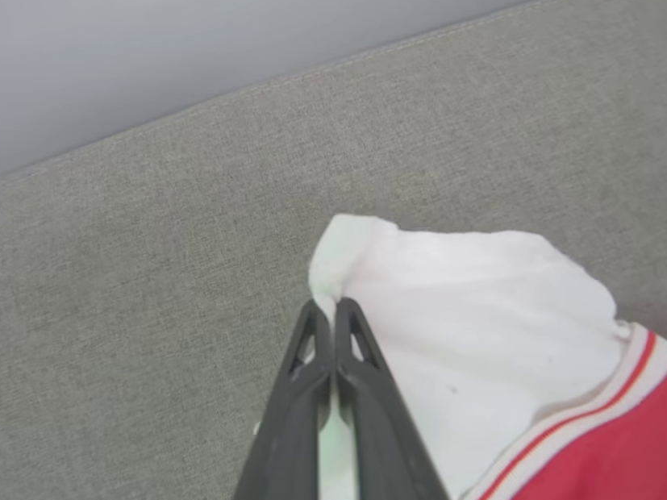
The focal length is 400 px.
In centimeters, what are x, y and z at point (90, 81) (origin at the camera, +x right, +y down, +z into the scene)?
(-19.3, -13.5, 30.9)

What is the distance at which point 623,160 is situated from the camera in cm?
23.2

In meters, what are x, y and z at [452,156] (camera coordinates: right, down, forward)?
(0.067, -0.053, 0.226)

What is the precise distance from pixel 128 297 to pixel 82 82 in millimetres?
213

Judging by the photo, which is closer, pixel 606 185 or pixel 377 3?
pixel 606 185

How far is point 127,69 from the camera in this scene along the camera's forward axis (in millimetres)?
311

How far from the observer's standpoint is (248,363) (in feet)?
0.642

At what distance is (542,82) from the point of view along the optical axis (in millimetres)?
243

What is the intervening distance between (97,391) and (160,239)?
0.265ft

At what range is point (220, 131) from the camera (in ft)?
0.743

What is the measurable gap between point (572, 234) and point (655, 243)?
5.0 cm

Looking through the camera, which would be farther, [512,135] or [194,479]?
[512,135]

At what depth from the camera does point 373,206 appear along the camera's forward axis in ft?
0.702

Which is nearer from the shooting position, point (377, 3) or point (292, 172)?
point (292, 172)

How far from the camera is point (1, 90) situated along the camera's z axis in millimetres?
292

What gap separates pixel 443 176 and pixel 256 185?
104 millimetres

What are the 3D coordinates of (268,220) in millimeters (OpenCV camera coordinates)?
(-35, -16, 213)

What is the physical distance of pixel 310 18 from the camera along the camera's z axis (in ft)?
1.041

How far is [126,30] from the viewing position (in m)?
0.277

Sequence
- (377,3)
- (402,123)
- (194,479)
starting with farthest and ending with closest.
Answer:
(377,3)
(402,123)
(194,479)

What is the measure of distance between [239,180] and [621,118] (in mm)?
235

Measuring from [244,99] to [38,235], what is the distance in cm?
13.5

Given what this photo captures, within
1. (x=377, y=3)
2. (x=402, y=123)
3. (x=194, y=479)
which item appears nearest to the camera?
(x=194, y=479)
